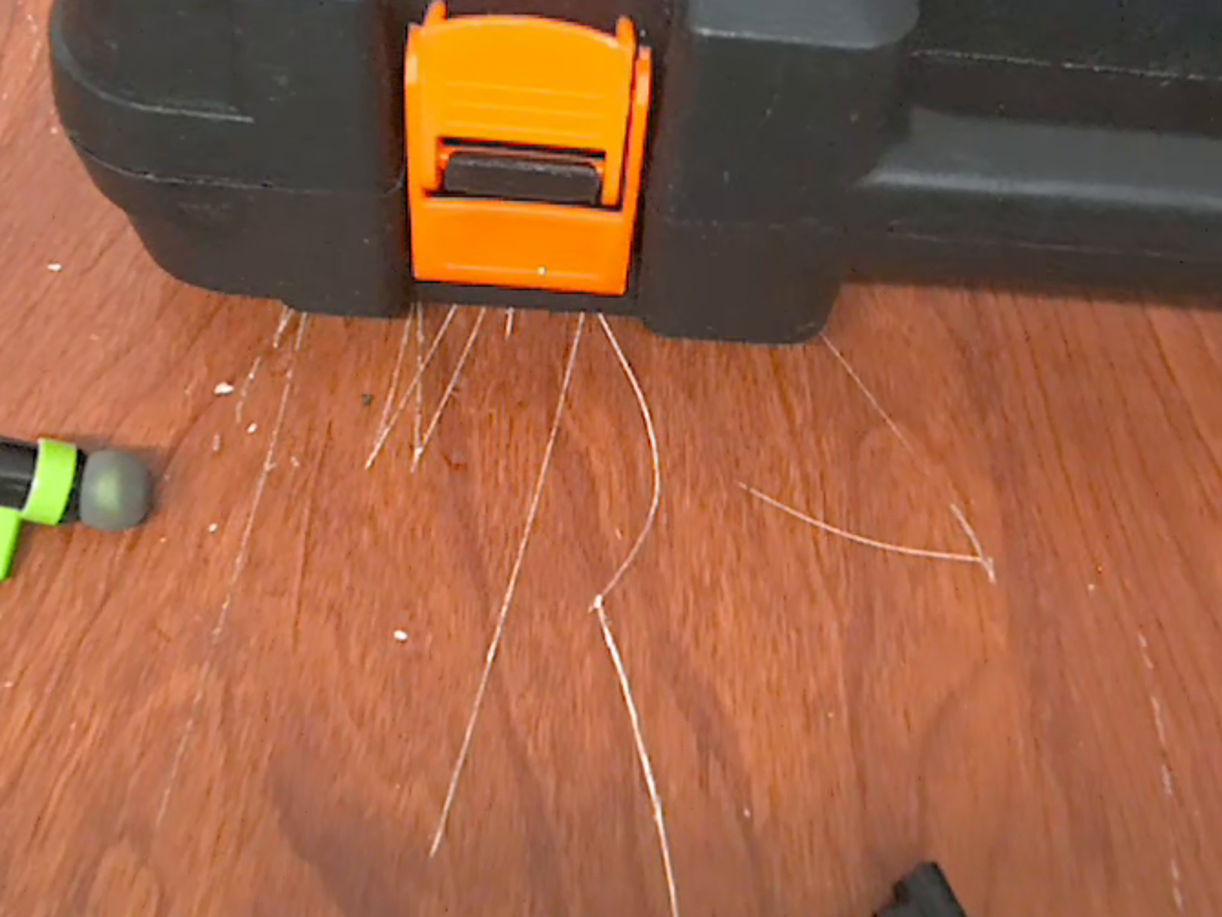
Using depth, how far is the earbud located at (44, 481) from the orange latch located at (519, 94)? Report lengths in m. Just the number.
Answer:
0.087
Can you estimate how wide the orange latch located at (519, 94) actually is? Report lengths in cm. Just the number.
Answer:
3.4
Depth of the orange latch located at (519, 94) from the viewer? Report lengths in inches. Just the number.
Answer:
6.8
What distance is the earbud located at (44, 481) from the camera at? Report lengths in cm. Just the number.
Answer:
18.1
